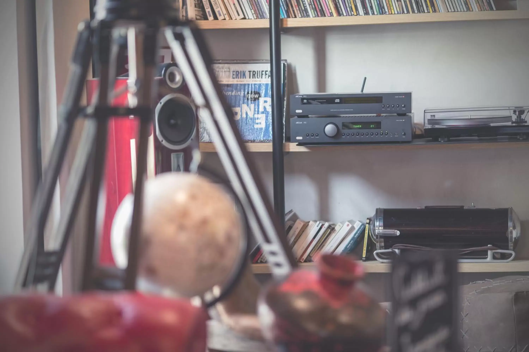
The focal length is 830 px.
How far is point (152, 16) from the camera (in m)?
1.537
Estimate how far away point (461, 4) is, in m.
3.407
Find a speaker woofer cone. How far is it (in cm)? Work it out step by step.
Location: (175, 121)
Opposite edges: (175, 93), (175, 149)
Span in the image = 149 - 93 = 56 px
Physical span ≈ 17.0 cm
Depth = focal length × physical span / span in the image = 830 × 17.0 / 56 = 252.0 cm
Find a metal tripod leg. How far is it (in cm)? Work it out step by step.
Location: (55, 157)
Opposite edges: (19, 289), (89, 24)
Span in the image = √((89 - 19)² + (289 - 24)²) = 274 px
Physical span ≈ 52.7 cm
Depth = focal length × physical span / span in the image = 830 × 52.7 / 274 = 159.6 cm
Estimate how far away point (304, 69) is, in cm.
371.8
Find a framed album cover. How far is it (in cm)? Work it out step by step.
Location: (248, 97)
Opposite edges: (245, 61), (253, 141)
Span in the image = √((253 - 245)² + (141 - 61)²) = 80 px
Physical span ≈ 35.5 cm
Depth = focal length × physical span / span in the image = 830 × 35.5 / 80 = 368.3 cm
